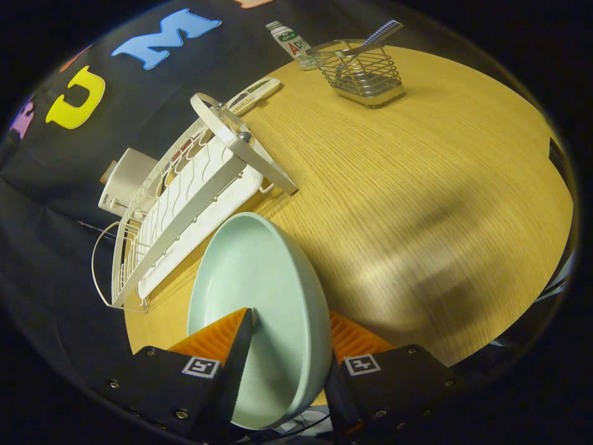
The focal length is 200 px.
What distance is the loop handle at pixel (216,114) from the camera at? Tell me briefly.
Roughly 14.8 centimeters from the viewpoint.
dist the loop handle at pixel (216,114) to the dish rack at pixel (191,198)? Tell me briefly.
Close to 9.0 centimeters.
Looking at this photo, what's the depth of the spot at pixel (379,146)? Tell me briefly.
Approximately 17.8 centimeters.
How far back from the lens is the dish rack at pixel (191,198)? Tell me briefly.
The camera is 15.1 centimeters from the dish rack at pixel (191,198).
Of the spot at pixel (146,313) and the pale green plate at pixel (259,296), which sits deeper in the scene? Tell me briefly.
Probably the spot at pixel (146,313).
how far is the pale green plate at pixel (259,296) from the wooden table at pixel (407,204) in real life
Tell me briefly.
That's roughly 14.3 centimeters.
